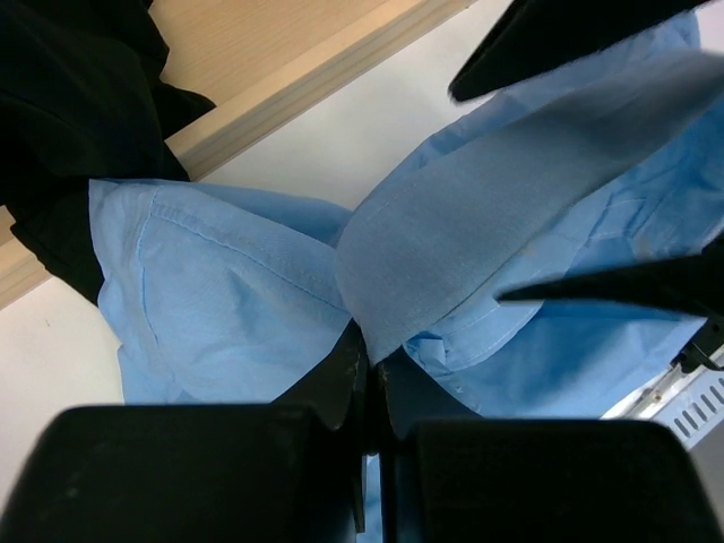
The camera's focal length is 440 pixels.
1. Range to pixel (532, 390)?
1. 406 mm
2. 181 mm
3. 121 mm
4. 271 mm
4
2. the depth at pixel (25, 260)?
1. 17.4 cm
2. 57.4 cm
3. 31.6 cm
3
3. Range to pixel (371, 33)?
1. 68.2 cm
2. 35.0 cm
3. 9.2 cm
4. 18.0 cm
2
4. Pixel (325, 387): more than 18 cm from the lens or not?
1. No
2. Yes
1
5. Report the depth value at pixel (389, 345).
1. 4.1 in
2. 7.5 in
1
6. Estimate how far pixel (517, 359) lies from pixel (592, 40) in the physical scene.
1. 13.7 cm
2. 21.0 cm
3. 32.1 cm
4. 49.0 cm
2
